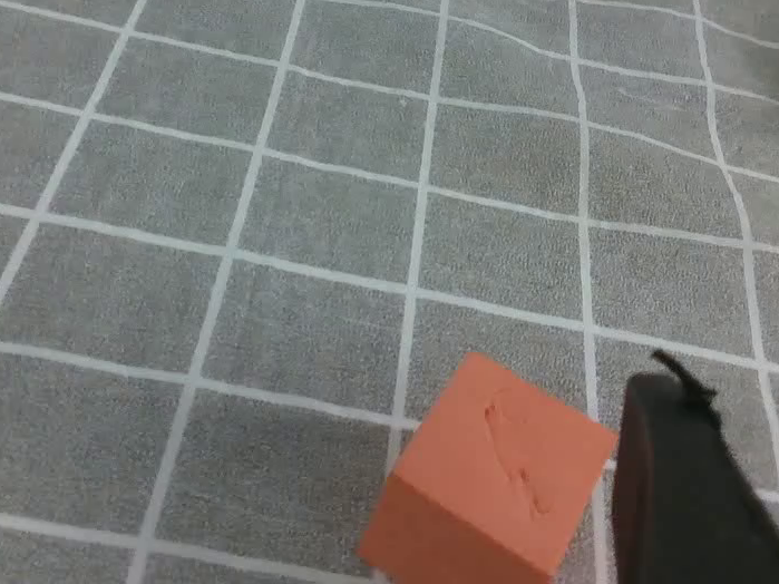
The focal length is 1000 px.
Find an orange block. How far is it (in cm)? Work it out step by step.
Pixel: (498, 468)
Edge pixels: (406, 449), (569, 543)
Size in pixels = √((569 - 406)² + (543 - 449)²) = 188 px
Actual size ≈ 3.5 cm
Depth = focal length · actual size / size in pixels = 1000 · 3.5 / 188 = 18.6 cm
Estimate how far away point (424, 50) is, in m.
0.33
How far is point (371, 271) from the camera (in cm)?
26.6
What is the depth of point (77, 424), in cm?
21.9
